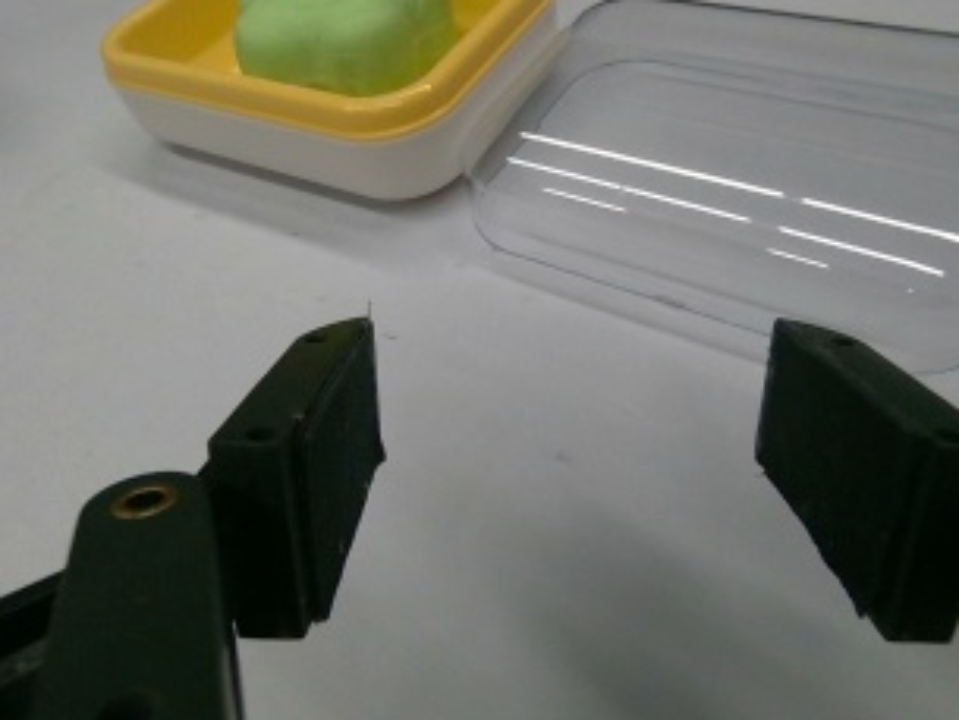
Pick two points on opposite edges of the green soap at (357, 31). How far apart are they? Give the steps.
Real span ≈ 6.1 cm
Edge pixels: (237, 31), (454, 31)
Span in the image = 454 - 237 = 217 px
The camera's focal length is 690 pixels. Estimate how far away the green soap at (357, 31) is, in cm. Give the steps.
Depth = focal length * real span / span in the image = 690 * 6.1 / 217 = 19.4 cm
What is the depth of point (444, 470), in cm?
14.4
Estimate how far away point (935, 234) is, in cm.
16.2
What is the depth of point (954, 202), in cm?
16.7
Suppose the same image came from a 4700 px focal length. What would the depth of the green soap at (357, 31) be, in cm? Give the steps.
Depth = focal length * real span / span in the image = 4700 * 6.1 / 217 = 132.1 cm
